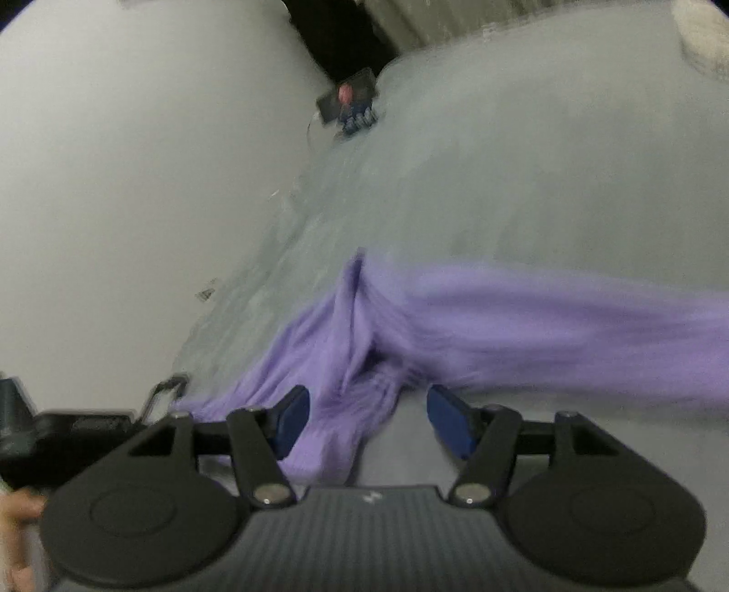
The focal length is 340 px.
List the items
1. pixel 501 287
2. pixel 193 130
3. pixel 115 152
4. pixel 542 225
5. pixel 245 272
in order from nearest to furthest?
1. pixel 501 287
2. pixel 542 225
3. pixel 245 272
4. pixel 115 152
5. pixel 193 130

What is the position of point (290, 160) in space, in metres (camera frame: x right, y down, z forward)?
(-0.395, -0.737, 1.489)

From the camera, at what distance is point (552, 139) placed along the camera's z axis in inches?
10.47

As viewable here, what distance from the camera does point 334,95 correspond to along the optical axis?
26.85 inches

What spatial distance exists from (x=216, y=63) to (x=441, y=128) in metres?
1.440

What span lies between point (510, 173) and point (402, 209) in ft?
0.388

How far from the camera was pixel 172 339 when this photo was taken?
966 millimetres

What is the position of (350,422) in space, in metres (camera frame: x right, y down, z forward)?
(-0.012, 0.060, 0.180)

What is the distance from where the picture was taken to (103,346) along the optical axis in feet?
2.544

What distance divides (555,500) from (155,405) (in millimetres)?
489

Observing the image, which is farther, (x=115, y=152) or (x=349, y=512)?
(x=115, y=152)

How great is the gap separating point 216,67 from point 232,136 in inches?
16.59

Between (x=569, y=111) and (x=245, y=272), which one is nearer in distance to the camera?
(x=569, y=111)

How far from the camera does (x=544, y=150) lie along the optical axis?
0.264 meters

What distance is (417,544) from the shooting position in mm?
44

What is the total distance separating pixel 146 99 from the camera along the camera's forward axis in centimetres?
89.6

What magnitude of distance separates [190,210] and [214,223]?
10.9cm

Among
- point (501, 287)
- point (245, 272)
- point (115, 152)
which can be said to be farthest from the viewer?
point (115, 152)

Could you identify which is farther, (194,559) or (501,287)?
(501,287)

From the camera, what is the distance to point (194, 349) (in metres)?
0.421

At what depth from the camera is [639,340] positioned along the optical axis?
115 millimetres

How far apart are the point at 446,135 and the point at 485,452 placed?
436 mm

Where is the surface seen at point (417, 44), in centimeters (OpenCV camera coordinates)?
(28.7, -170.3, 164.3)
